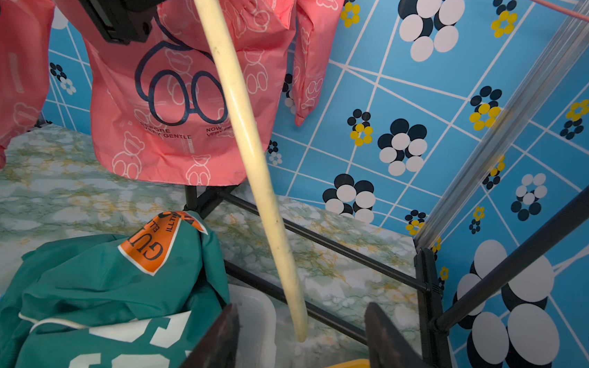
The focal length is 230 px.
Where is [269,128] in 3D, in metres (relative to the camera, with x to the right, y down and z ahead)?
(-0.043, -0.093, 0.413)

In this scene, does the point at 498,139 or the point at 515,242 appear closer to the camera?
the point at 515,242

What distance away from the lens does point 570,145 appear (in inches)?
14.64

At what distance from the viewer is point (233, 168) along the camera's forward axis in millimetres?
402

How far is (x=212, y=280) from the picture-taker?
10.87 inches

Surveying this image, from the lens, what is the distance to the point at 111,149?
12.58 inches

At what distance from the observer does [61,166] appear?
1.844 ft

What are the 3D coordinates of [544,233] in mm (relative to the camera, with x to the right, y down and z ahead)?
(320, 60, 295)

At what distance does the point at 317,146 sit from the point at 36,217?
0.601 metres

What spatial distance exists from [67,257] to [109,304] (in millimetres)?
99

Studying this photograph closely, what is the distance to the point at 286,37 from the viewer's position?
312 mm

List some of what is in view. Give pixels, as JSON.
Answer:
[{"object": "hanger", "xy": [249, 131]}]

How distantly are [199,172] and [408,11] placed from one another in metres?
0.468

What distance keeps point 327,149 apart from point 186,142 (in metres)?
0.364

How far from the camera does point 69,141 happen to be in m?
0.636

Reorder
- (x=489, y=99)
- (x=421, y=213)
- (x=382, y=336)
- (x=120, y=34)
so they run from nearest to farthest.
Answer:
1. (x=382, y=336)
2. (x=120, y=34)
3. (x=489, y=99)
4. (x=421, y=213)

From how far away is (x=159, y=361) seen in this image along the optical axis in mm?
211

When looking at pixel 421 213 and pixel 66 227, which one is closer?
pixel 66 227
